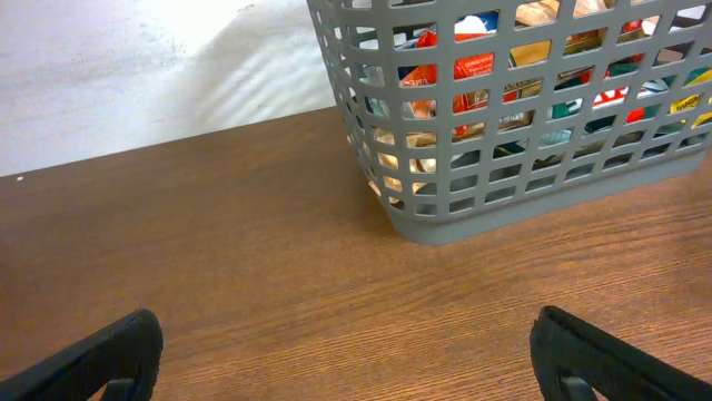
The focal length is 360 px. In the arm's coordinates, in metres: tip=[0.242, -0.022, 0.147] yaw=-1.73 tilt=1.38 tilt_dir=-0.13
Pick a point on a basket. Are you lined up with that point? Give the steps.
Basket: at (554, 139)
Spot straight below the gripper: below the picture
Offset right in the picture ≈ 0.143 m
Offset up in the picture ≈ 0.192 m
Picture right, in the arm's axes = (cos(yaw), sin(yaw)) = (cos(-1.73), sin(-1.73)) = (-0.159, -0.987)
Picture up, in the arm's axes = (-sin(yaw), cos(yaw)) = (0.987, -0.159)
Move = offset right × picture right + offset up × picture up = 0.143 × (-0.159, -0.987) + 0.192 × (0.987, -0.159) = (0.167, -0.172) m
Goal = tip + move = (0.242, -0.022) + (0.167, -0.172) = (0.409, -0.194) m
Distance to move = √(0.167² + (-0.172)²) = 0.240 m
Lined up (within 0.02 m)? 0.240 ≥ 0.02, so no
